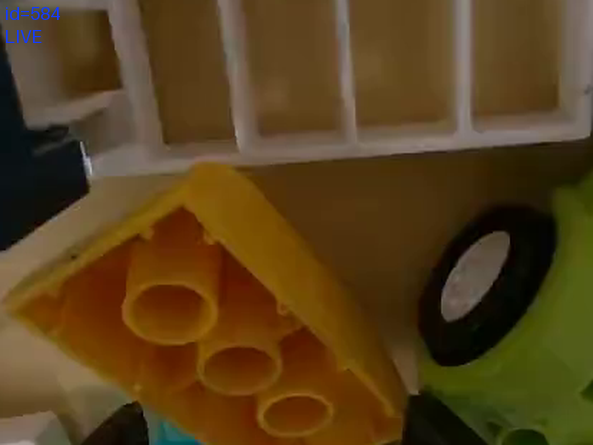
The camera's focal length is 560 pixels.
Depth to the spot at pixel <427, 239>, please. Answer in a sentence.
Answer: From the lens, the spot at pixel <427, 239> is about 0.10m away.
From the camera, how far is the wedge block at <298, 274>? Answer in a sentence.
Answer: From the lens, the wedge block at <298, 274> is about 0.08m away.
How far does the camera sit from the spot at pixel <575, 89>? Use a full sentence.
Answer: The distance from the camera to the spot at pixel <575, 89> comes out to 0.08m.
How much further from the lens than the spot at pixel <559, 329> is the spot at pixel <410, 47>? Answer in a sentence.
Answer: The depth gap between the spot at pixel <559, 329> and the farther spot at pixel <410, 47> is 0.02m.
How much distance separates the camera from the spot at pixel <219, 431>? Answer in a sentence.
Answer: The camera is separated from the spot at pixel <219, 431> by 0.09m.
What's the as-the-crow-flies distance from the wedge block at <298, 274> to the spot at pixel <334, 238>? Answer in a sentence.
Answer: A straight line from the wedge block at <298, 274> to the spot at pixel <334, 238> would be 0.02m long.
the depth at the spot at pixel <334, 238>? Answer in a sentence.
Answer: The distance between the lens and the spot at pixel <334, 238> is 0.10m.
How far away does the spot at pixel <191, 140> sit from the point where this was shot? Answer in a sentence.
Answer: The camera sees the spot at pixel <191, 140> at a depth of 0.10m.
